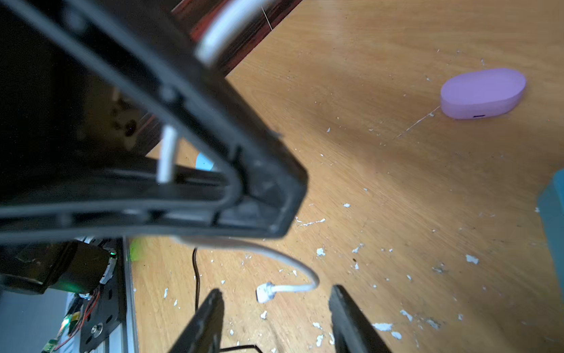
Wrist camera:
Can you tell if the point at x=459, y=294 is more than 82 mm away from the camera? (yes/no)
Yes.
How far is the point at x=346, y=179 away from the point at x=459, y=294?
127 mm.
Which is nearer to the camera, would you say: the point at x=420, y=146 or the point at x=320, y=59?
The point at x=420, y=146.
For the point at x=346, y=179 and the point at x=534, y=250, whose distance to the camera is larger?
The point at x=346, y=179.
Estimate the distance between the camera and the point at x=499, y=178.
197 mm.
